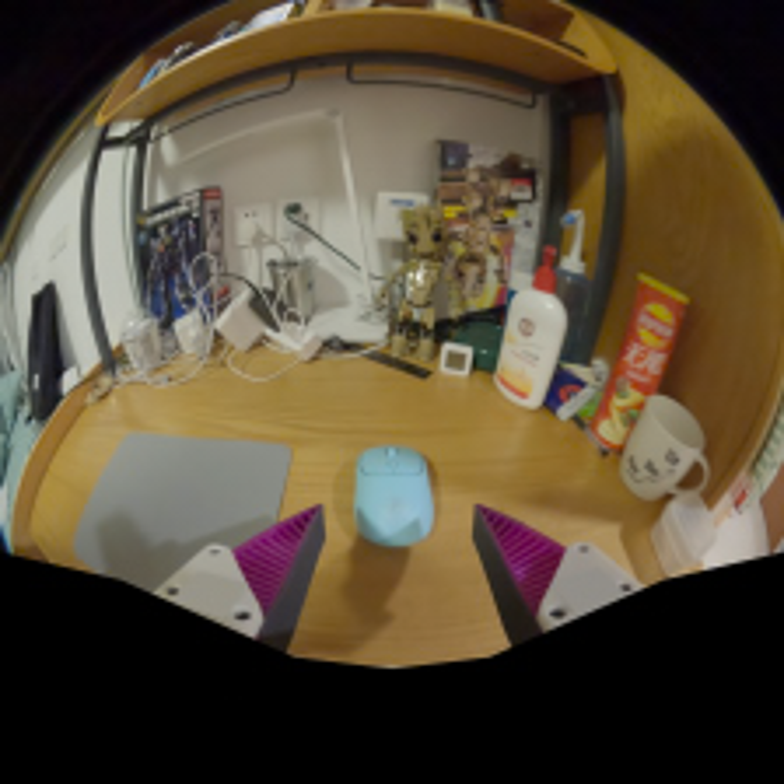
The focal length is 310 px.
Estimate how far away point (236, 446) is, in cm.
30.4
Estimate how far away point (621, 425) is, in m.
0.285
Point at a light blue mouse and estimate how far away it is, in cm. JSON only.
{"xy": [393, 502], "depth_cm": 22.7}
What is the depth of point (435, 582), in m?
0.197
